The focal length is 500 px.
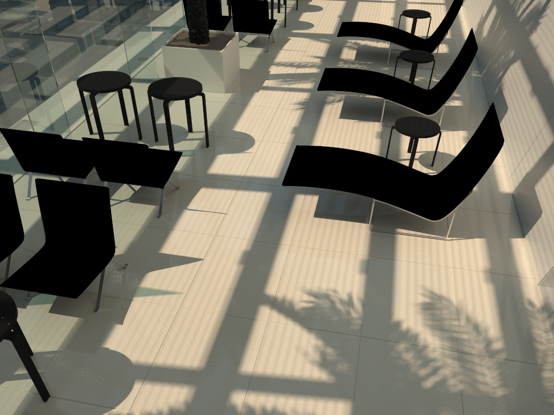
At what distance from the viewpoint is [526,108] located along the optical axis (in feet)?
22.2

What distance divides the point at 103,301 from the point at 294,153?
2.75 m

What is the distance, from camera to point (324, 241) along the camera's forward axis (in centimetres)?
530

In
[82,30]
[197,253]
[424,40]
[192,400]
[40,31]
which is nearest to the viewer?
[192,400]

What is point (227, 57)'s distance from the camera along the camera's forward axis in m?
8.55

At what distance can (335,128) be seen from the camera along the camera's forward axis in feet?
24.9

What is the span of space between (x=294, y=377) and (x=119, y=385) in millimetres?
1378

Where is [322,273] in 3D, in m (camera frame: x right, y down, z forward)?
(0.45, 0.64, 4.87)

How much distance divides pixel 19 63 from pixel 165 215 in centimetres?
242

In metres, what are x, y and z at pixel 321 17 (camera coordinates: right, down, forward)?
(1.03, -4.28, 12.44)

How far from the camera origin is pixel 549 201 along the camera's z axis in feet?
17.0

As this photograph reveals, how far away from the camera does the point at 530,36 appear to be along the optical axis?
7.66m

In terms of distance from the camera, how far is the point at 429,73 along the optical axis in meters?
9.56

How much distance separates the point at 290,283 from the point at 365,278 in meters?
0.73

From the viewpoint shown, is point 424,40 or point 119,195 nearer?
point 119,195

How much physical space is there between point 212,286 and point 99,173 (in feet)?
6.39

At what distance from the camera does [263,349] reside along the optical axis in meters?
4.03

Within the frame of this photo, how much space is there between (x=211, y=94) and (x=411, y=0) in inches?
304

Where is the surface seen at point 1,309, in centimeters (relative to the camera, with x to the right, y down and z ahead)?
(-188, 69, 331)

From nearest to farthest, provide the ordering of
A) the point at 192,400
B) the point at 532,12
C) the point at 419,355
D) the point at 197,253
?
the point at 192,400, the point at 419,355, the point at 197,253, the point at 532,12

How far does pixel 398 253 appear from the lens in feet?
16.9

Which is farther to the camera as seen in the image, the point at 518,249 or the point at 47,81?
the point at 47,81

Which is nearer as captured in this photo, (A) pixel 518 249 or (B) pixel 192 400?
(B) pixel 192 400
